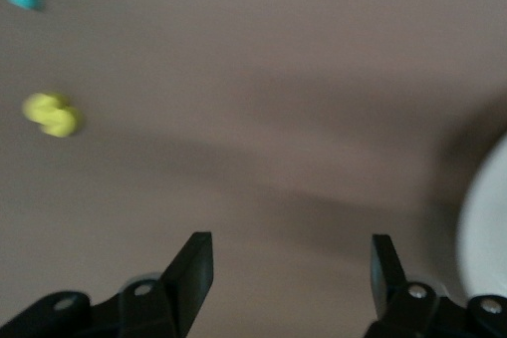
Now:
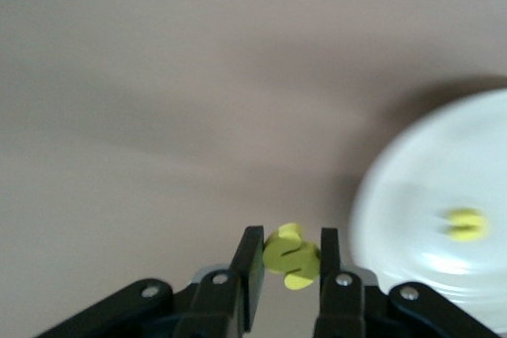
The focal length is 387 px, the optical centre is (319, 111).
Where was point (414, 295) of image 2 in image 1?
on the gripper
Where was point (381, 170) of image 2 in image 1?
[487, 174]
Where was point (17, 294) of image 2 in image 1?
hidden
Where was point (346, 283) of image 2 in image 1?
on the gripper
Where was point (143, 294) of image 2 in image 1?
on the gripper
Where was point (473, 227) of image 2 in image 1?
out of view
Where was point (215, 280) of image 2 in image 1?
on the gripper
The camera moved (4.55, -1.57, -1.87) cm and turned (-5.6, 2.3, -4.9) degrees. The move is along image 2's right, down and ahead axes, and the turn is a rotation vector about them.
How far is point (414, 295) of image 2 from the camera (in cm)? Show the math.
Same point in image 1: it moves with the camera, so can't triangulate
Depth by eye ≈ 10.7 cm
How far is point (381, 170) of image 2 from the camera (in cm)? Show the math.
Same point in image 1: (487, 174)
Lens distortion: small
Corrected for the turn = (487, 174) rotated by (5.6, -2.3, 4.9) degrees = (463, 148)
Parallax in x = 463 − 381 = 82 px
Pixels from centre = 463 − 319 = 144 px
Depth = (focal length × move right − pixels from centre × move ahead) / parallax = (387 × 4.55 − 144 × (-1.87)) / 82 = (1760.85 − (-269.28)) / 82 = 2030.13 / 82 = 24.8 cm
